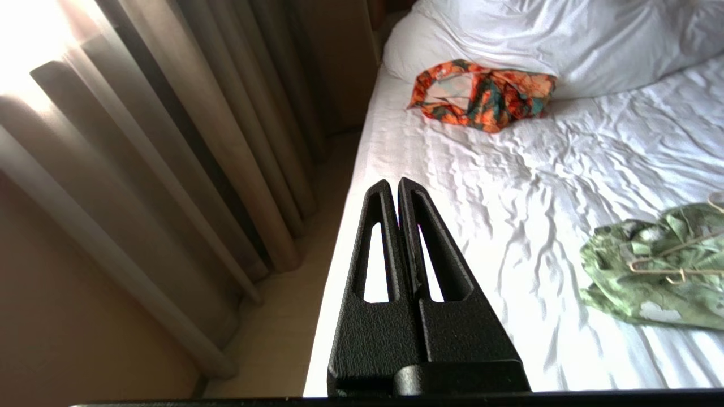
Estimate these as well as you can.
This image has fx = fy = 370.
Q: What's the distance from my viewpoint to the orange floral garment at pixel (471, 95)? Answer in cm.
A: Close to 107.3cm.
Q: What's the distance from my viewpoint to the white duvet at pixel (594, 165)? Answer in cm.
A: Close to 85.5cm.
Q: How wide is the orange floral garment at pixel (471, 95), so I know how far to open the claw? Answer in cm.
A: I'd say 18.3cm.
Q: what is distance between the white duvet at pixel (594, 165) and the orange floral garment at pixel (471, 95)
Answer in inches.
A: I get 15.5in.
